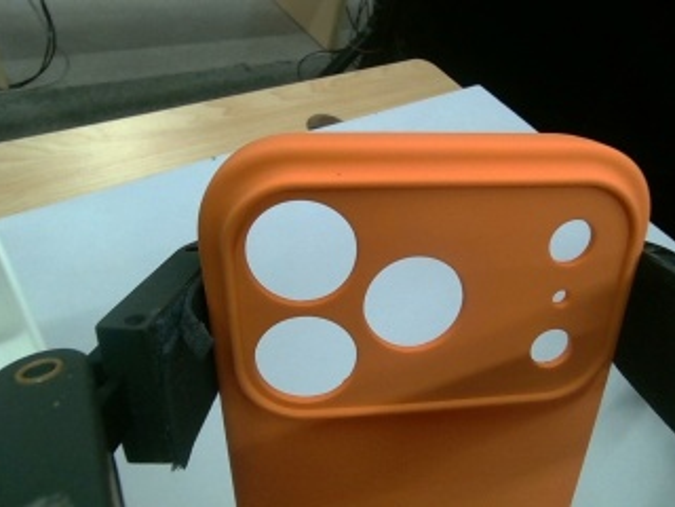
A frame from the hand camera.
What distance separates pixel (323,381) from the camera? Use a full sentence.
Pixel (323,381) appears at a camera distance of 31.1 centimetres.

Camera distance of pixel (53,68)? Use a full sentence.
Pixel (53,68) is at a depth of 150.4 centimetres.

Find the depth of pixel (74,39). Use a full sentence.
The camera depth at pixel (74,39) is 161.8 centimetres.

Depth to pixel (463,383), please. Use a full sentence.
From the lens, pixel (463,383) is about 8.1 centimetres away.

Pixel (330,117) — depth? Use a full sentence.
The camera sees pixel (330,117) at a depth of 53.3 centimetres.

